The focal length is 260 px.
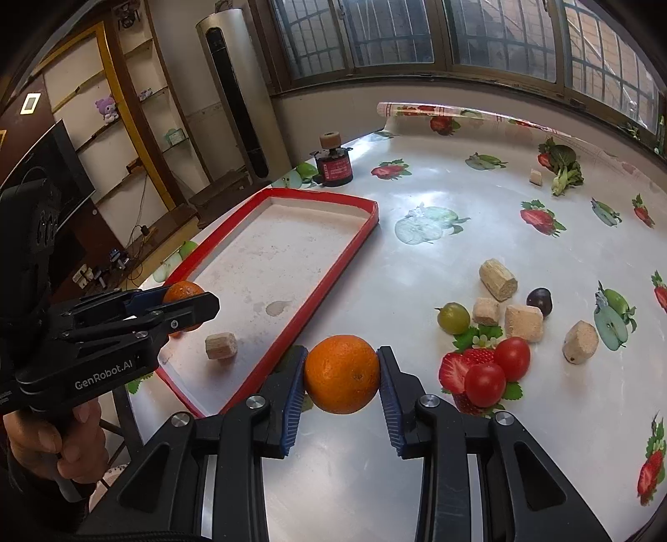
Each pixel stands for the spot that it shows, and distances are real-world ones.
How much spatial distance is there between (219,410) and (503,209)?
16.52 inches

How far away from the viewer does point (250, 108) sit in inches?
57.05

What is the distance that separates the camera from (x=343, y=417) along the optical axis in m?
0.177

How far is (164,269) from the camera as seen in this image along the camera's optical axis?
33.5 centimetres

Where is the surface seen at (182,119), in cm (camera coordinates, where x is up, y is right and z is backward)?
(122.6, -115.3, -131.8)

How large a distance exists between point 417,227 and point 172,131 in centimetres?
208.1

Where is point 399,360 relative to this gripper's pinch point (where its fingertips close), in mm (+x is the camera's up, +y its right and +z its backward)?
(-23, 47, -71)

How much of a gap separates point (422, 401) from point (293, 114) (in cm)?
218.5

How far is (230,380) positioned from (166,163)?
2019 millimetres

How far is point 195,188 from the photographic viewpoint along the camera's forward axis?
70.55 inches

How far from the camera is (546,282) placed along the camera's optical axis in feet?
0.688

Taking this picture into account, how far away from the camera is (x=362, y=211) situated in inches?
12.73

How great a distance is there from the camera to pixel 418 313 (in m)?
0.225

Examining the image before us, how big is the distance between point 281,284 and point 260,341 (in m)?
0.071

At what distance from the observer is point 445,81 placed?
89.4 cm

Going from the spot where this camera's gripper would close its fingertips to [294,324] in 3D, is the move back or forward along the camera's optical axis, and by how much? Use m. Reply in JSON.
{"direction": "forward", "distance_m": 0.084}

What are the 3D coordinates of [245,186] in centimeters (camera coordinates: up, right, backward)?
(63.7, -59.8, -146.1)

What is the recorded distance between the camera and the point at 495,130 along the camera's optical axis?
41.4cm

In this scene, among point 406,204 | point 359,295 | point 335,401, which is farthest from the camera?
point 406,204

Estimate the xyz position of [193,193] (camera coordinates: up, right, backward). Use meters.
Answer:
(0.793, -1.240, -1.808)

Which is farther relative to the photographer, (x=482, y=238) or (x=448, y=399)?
(x=482, y=238)

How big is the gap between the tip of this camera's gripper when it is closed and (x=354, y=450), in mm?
87

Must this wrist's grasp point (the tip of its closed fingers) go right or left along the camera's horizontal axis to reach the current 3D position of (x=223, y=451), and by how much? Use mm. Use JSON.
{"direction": "left", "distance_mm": 31}

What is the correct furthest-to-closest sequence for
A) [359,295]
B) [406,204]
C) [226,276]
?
[406,204]
[226,276]
[359,295]

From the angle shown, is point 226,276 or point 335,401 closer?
point 335,401

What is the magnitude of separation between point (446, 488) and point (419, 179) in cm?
42.2

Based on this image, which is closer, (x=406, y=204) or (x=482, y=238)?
(x=482, y=238)
